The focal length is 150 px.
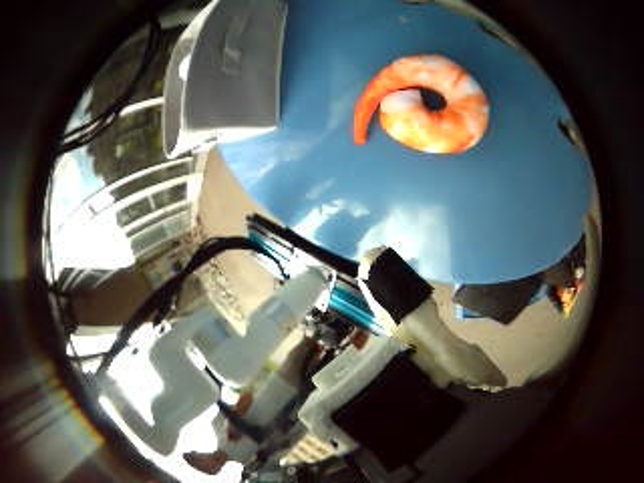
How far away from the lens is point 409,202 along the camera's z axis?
17.3 centimetres

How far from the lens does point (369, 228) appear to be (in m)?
0.221

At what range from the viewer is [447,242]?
0.163m

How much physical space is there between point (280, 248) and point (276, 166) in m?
0.251

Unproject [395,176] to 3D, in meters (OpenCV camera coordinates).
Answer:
(0.092, -0.075, 0.169)

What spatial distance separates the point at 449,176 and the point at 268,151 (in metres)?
0.292

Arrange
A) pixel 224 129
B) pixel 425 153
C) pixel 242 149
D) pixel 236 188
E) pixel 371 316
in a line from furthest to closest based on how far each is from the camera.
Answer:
pixel 236 188, pixel 371 316, pixel 242 149, pixel 224 129, pixel 425 153

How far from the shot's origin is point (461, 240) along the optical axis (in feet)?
0.494

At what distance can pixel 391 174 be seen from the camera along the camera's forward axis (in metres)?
0.171

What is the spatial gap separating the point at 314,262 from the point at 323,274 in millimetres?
37

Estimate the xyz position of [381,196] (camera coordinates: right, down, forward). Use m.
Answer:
(0.080, -0.054, 0.191)

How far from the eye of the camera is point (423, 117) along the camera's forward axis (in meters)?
0.093

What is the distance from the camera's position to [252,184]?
32.9 cm

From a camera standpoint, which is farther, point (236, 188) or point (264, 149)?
point (236, 188)

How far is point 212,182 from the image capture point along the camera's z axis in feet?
6.882

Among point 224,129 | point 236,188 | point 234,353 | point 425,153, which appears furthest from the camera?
point 236,188

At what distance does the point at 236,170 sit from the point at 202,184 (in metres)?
3.045

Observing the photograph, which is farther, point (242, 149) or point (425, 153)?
point (242, 149)

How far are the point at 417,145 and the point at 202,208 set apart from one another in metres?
3.959

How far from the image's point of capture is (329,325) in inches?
22.92

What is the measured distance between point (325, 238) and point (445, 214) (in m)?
0.193

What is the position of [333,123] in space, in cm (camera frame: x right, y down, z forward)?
(1.7, -15.4, 17.9)
